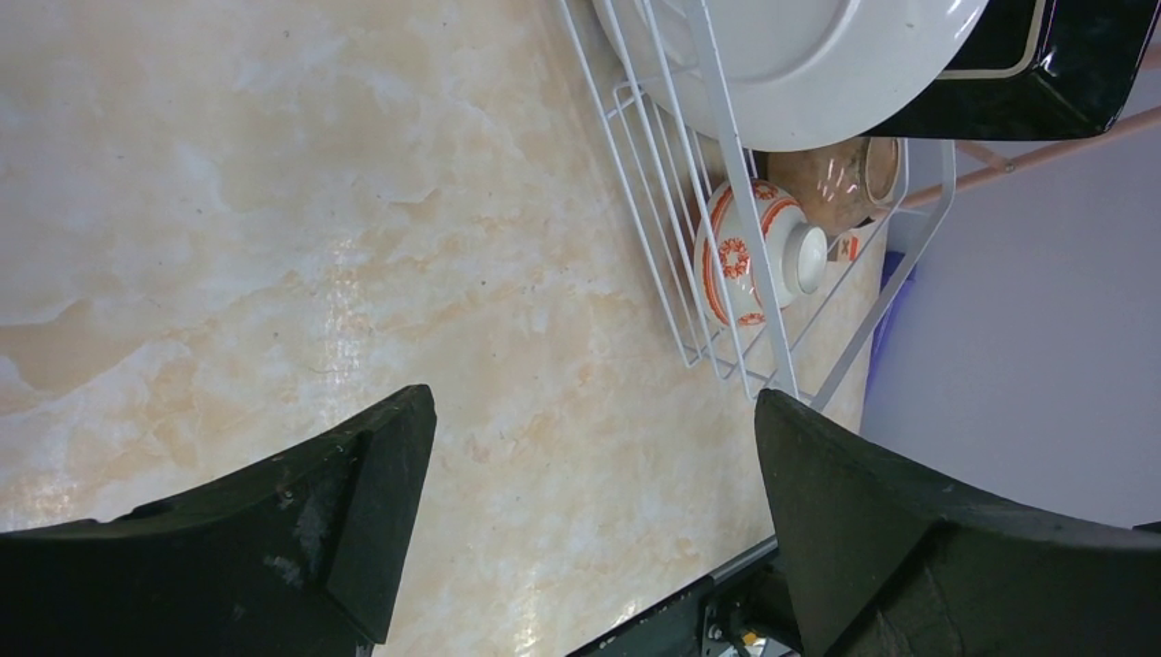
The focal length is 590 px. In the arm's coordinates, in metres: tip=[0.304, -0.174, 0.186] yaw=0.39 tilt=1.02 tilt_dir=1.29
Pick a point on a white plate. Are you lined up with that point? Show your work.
White plate: pixel (828, 60)
Spot straight below the gripper: (325, 333)
Error right in the image ≈ 0.162 m
Error up in the image ≈ 0.121 m
Image right, in the arm's axes = (cos(yaw), sin(yaw)) = (cos(0.39), sin(0.39)) = (0.925, 0.380)
Image up, in the arm's axes = (-sin(yaw), cos(yaw)) = (-0.380, 0.925)
Move = error right × image right + error up × image up = 0.162 × (0.925, 0.380) + 0.121 × (-0.380, 0.925) = (0.104, 0.173) m
New position = tip + move = (0.304, -0.174) + (0.104, 0.173) = (0.408, -0.001) m
Distance to move = √(0.104² + 0.173²) = 0.202 m
Lined up (within 0.02 m)? 0.202 ≥ 0.02, so no
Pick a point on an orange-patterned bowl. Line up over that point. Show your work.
Orange-patterned bowl: pixel (796, 259)
Spot straight below the gripper: (325, 333)
Error right in the image ≈ 0.274 m
Error up in the image ≈ 0.032 m
Image right, in the arm's axes = (cos(yaw), sin(yaw)) = (cos(0.39), sin(0.39)) = (0.925, 0.380)
Image up, in the arm's axes = (-sin(yaw), cos(yaw)) = (-0.380, 0.925)
Move = error right × image right + error up × image up = 0.274 × (0.925, 0.380) + 0.032 × (-0.380, 0.925) = (0.241, 0.134) m
New position = tip + move = (0.304, -0.174) + (0.241, 0.134) = (0.545, -0.040) m
Distance to move = √(0.241² + 0.134²) = 0.276 m
Lined up already (within 0.02 m)? 0.276 ≥ 0.02, so no
